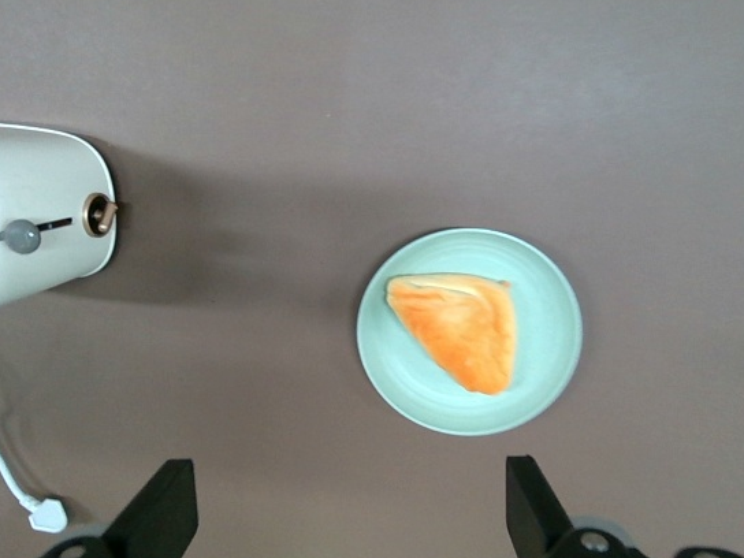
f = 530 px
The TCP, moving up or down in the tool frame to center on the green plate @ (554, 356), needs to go 6.5 cm down.
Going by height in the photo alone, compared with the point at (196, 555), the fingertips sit higher.
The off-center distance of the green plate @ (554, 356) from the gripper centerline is 16.0 cm to the right.
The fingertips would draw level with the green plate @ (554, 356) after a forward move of 32.4 cm.
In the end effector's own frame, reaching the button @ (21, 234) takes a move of 24.3 cm to the left, 5.3 cm up and 21.0 cm forward.
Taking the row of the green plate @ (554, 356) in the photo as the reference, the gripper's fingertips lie below it.
